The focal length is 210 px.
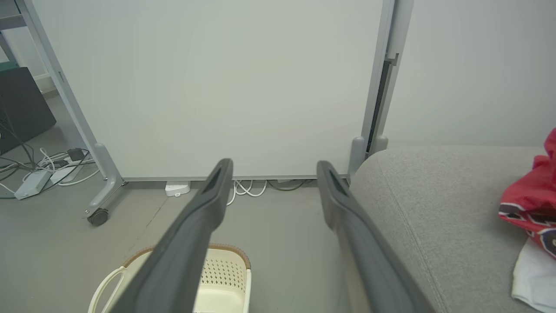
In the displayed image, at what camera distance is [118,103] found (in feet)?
2.232

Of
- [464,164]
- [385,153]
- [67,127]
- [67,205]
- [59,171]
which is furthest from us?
[67,127]

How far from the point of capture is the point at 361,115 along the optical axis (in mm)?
676

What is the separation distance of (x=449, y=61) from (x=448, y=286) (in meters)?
0.613

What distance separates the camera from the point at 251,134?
28.55 inches

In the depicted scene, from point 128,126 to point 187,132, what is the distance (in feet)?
0.685

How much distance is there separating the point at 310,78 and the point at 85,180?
1.130 meters

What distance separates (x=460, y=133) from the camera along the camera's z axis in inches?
27.08

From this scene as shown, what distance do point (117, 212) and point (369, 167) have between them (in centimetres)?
89.6

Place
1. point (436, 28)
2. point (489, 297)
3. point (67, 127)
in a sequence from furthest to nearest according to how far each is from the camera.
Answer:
point (67, 127), point (436, 28), point (489, 297)

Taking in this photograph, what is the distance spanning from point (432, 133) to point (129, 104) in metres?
1.005

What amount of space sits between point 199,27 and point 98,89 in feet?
1.302

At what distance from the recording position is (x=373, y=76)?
0.609 meters

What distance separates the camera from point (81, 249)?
2.168 ft

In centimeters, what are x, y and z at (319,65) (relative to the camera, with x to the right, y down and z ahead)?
(12.0, -25.1, 59.9)

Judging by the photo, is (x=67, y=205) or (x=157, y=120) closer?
(x=157, y=120)

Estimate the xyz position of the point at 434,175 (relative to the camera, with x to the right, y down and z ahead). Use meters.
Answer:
(0.265, 0.037, 0.351)

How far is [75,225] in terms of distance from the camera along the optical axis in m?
0.747

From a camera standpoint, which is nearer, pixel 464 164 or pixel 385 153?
pixel 464 164

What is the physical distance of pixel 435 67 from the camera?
0.585m

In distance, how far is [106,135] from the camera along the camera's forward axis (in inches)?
29.51

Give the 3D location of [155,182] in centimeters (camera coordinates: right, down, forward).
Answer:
(-54.3, 12.7, 94.5)

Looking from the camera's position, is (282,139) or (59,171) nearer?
(282,139)
